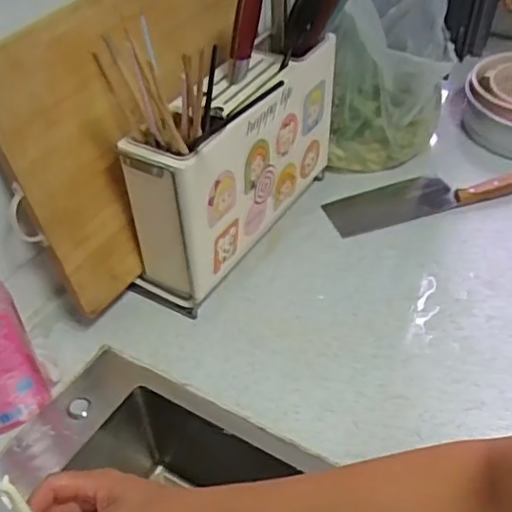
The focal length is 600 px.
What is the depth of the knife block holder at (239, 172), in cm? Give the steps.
Edges: (331, 34), (136, 283)
Real size ≈ 42.6 cm
Size in the image = √((331 - 136)² + (283 - 34)²) = 316 px
Depth = focal length × real size / size in the image = 600 × 42.6 / 316 = 80.9 cm
